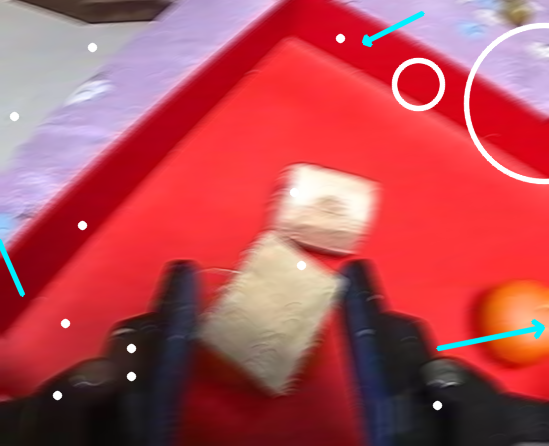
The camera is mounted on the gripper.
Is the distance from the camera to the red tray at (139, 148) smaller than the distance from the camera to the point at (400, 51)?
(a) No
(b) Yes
b
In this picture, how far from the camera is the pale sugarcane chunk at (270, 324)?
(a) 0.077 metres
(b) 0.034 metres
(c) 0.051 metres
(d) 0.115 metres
d
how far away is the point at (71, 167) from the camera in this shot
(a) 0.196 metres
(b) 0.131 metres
a
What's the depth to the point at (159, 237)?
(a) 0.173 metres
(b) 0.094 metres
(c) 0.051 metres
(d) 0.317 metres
a
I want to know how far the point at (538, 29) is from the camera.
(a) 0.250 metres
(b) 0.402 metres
b
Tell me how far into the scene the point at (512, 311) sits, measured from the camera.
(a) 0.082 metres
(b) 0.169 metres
b
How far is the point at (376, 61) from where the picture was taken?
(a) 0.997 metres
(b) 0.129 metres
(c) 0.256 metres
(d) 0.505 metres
c
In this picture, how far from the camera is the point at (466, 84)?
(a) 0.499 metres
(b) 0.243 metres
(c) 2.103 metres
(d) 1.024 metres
b
